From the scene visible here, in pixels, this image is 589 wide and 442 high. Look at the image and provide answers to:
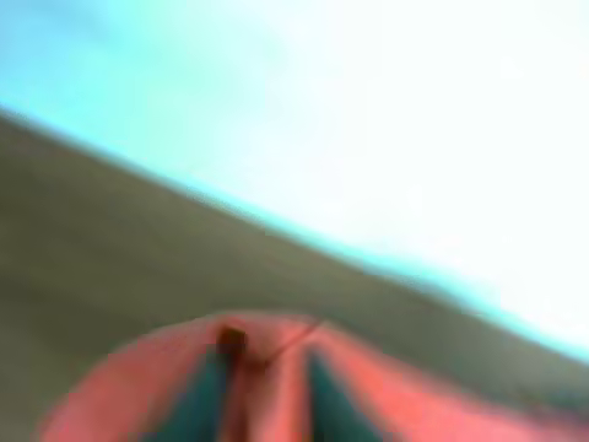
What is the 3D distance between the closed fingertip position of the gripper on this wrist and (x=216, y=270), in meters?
0.282

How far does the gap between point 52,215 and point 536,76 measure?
0.399 meters

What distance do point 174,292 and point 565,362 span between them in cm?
51.7

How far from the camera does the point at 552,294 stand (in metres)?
0.509

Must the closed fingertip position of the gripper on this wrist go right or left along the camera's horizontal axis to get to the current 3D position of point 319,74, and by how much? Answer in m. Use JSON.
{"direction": "right", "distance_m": 0.027}

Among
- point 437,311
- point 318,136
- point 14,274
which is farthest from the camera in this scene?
point 437,311

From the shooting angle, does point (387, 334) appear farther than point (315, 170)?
Yes

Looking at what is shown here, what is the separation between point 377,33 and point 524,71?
0.115m

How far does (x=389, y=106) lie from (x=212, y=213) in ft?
0.649

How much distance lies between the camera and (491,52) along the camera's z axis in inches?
11.64

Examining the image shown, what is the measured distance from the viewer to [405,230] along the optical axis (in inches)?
17.24

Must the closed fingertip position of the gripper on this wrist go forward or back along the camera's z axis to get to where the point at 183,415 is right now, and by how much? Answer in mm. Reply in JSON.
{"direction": "back", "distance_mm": 34}

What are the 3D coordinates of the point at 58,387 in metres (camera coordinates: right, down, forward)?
(-0.159, 0.112, 0.256)

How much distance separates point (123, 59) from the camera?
12.27 inches

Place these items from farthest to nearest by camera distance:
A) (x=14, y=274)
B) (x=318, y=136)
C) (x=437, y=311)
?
(x=437, y=311)
(x=318, y=136)
(x=14, y=274)

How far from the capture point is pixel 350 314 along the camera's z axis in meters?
0.415

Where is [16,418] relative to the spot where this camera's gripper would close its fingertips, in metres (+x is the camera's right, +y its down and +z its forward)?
(-0.167, 0.090, 0.141)

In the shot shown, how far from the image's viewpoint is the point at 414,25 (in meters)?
0.284

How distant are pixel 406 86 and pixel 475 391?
32.8 cm

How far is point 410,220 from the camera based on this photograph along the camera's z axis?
428 mm

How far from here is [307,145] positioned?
36.4 centimetres

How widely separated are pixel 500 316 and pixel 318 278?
0.902 ft

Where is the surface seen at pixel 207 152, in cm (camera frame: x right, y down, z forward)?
(-8.3, -6.5, 37.7)

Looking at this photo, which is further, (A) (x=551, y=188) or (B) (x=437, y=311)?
(B) (x=437, y=311)

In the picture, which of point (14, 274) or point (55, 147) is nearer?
point (14, 274)

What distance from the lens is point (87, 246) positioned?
0.322 meters

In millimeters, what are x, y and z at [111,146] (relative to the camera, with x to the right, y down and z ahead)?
(-180, -73, 378)
